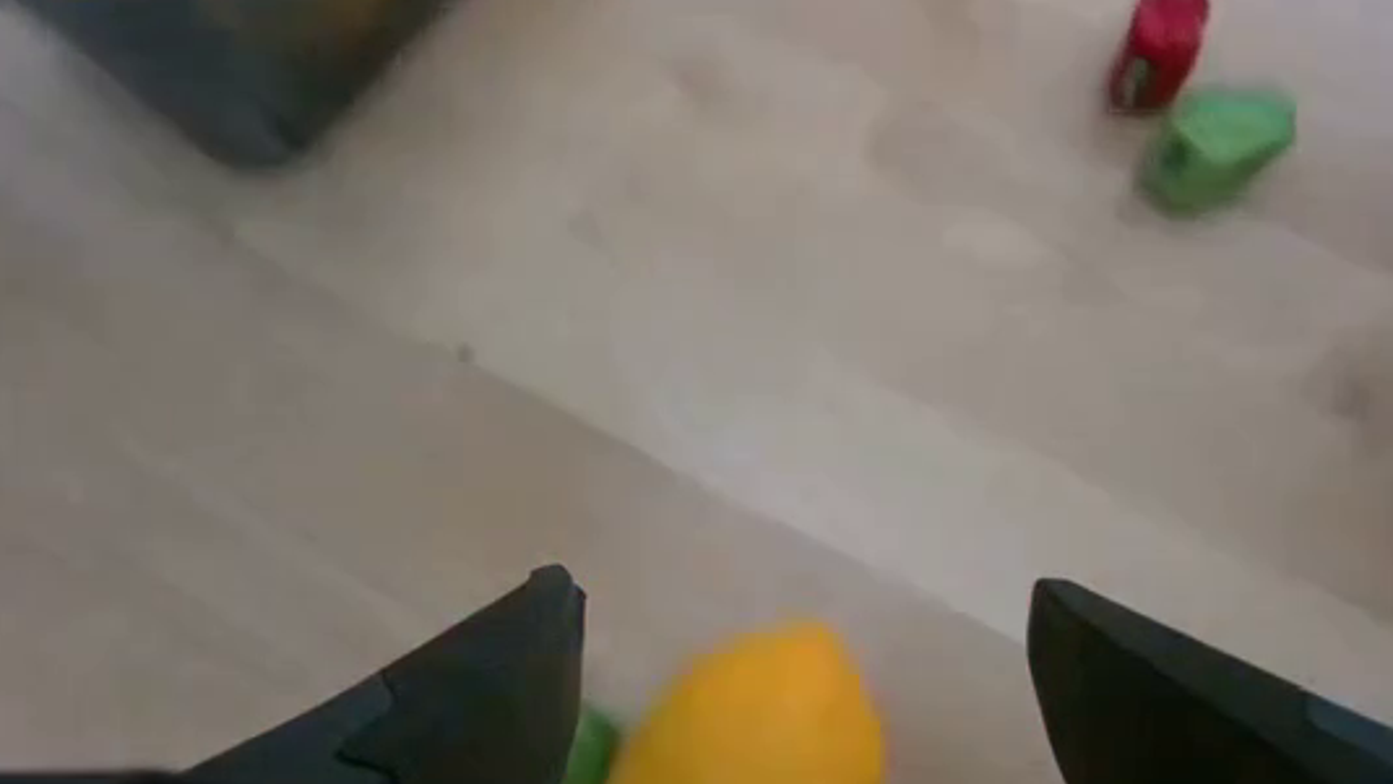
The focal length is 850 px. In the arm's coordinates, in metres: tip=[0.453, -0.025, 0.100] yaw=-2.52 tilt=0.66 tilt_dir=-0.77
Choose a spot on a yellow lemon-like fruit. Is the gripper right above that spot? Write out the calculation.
Yellow lemon-like fruit: at (748, 772)
Where the gripper would land: (838, 648)
Offset right in the image ≈ -0.017 m
Offset up in the image ≈ -0.024 m
Image right, in the arm's axes = (cos(yaw), sin(yaw)) = (cos(-2.52), sin(-2.52)) = (-0.813, -0.582)
Image up, in the arm's axes = (-sin(yaw), cos(yaw)) = (0.582, -0.813)
Move = offset right × image right + offset up × image up = -0.017 × (-0.813, -0.582) + (-0.024) × (0.582, -0.813) = (0.000, 0.029) m
Goal = tip + move = (0.453, -0.025) + (0.000, 0.029) = (0.453, 0.004) m
Distance to move = √(0.000² + 0.029²) = 0.029 m
Lined up (within 0.02 m)? 0.029 ≥ 0.02, so no
